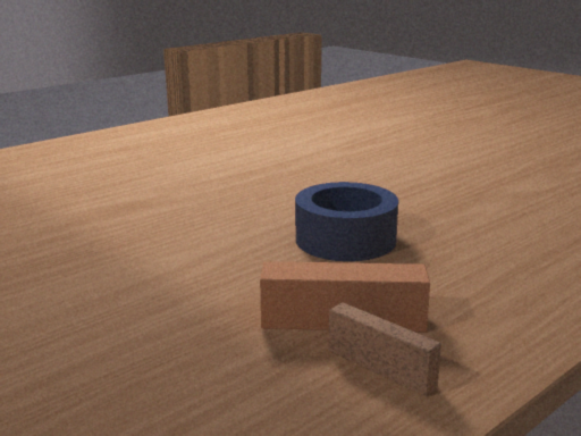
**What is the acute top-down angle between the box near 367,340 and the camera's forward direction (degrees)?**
48

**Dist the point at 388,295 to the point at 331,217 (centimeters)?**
14.6

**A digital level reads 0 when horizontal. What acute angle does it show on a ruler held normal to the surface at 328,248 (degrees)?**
0

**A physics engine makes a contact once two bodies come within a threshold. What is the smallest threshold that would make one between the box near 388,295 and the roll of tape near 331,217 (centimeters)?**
10.0

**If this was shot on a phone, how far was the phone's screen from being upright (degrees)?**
22

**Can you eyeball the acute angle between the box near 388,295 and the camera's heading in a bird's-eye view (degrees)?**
87

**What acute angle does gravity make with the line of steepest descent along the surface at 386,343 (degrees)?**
0

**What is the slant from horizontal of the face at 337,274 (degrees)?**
0

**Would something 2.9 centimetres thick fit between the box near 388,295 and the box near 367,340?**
no

